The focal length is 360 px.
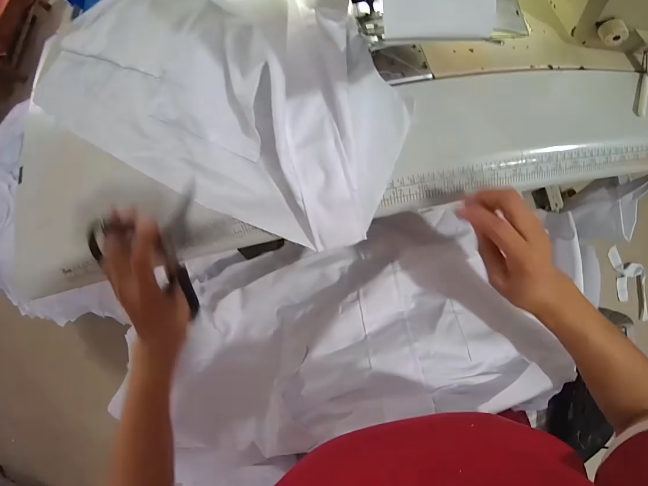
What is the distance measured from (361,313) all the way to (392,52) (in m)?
0.291

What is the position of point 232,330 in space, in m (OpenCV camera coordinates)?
(-0.135, 0.128, 0.512)

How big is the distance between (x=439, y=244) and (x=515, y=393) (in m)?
0.192

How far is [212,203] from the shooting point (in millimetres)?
356

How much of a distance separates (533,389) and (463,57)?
0.358 meters

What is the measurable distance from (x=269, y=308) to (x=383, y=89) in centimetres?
32.8

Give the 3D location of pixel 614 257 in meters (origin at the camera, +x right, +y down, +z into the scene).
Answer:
(0.934, 0.026, 0.875)

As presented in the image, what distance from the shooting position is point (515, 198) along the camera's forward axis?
0.271 metres

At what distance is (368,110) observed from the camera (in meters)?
0.335

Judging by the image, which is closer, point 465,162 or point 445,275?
point 465,162

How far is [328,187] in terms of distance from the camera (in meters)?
0.325

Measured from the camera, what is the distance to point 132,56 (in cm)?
40.2

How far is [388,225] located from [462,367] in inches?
7.75

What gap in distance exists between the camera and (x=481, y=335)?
1.179 feet

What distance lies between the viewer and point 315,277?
1.536 ft

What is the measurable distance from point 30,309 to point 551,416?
145.6cm

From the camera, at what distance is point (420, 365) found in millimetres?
343

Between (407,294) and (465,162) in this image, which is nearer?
(465,162)

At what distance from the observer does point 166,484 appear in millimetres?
291

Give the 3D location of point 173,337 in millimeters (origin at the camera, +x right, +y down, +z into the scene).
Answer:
(-143, 89, 312)
